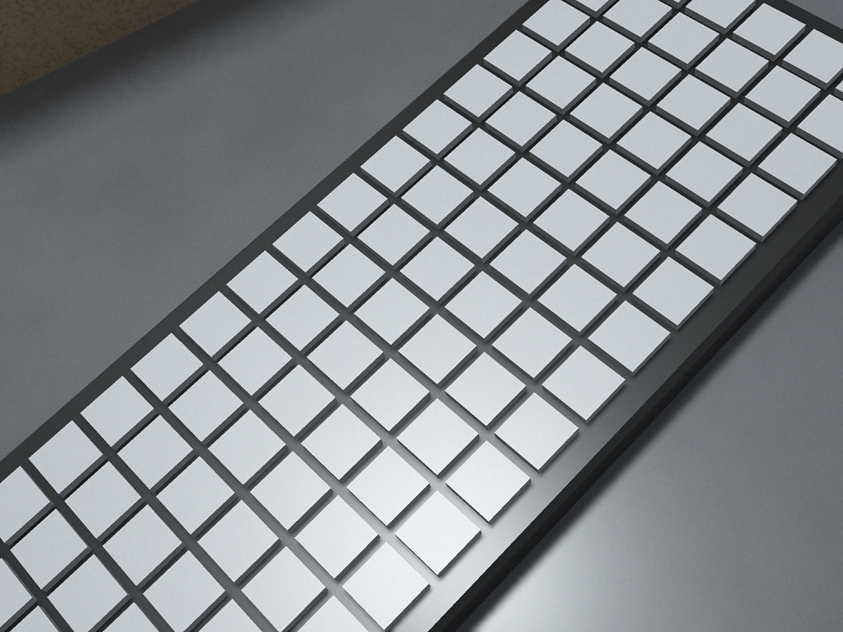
<question>Check if the point at <63, 60> is closer to camera than the point at <390, 298>. (Y/N)</question>
<answer>N</answer>
<question>I need to know which of the point at <563, 15> and the keyboard at <440, 333> is farther from the camera.</question>
<answer>the point at <563, 15></answer>
<question>What's the distance from my viewpoint to the point at <583, 69>? No need to be exact.</question>
<answer>348 mm</answer>
<question>How far into the scene is the point at <339, 305>, counting from the camera? No need to be exact.</question>
<answer>318 mm</answer>
<question>The point at <695, 108> is how far from the camera? No need to be exact.</question>
<answer>329 mm</answer>
<question>Kindly provide the distance between the point at <695, 108> and the keyboard at <440, 333>. No need to be exact.</question>
<answer>108 mm</answer>
<question>Give the depth of the point at <430, 270> relative to the camera. No need to be exact.</question>
<answer>315 mm</answer>
